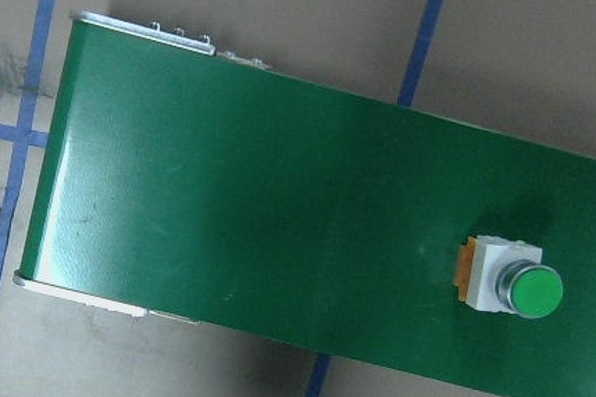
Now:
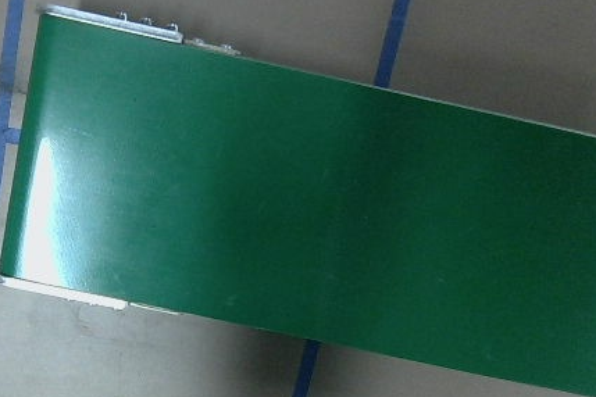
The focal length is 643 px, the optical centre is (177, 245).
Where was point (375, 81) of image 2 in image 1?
[399, 100]
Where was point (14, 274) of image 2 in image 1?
[34, 277]
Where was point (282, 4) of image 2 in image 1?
[310, 20]
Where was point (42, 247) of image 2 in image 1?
[64, 252]
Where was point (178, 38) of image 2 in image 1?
[210, 50]
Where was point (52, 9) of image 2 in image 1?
[86, 15]
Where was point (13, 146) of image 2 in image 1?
[36, 149]
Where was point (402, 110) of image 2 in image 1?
[427, 131]
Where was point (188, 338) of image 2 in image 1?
[200, 346]
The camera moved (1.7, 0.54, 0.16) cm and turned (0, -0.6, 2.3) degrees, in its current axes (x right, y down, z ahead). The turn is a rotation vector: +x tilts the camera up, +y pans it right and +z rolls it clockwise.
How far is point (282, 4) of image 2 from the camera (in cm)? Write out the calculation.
In image 1: (310, 20)
Lens distortion: small
With the camera's turn undone = (310, 20) rotated by (0, 0.6, -2.3) degrees = (308, 14)
Shift in x = 308 − 282 = 26 px
Pixels from centre = 308 − 177 = 131 px
Depth = (focal length × move right − pixels from centre × move ahead) ÷ shift = (643 × 1.7 − 131 × 0.16) ÷ 26 = (1093.1 − 20.96) ÷ 26 = 1072.14 ÷ 26 = 41.2 cm
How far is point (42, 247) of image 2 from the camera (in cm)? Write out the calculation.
In image 1: (64, 252)
Lens distortion: small
With the camera's turn undone = (64, 252) rotated by (0, 0.6, -2.3) degrees = (71, 256)
Shift in x = 71 − 42 = 29 px
Pixels from centre = 71 − 177 = -106 px
Depth = (focal length × move right − pixels from centre × move ahead) ÷ shift = (643 × 1.7 − (-106) × 0.16) ÷ 29 = (1093.1 − (-16.96)) ÷ 29 = 1110.06 ÷ 29 = 38.3 cm
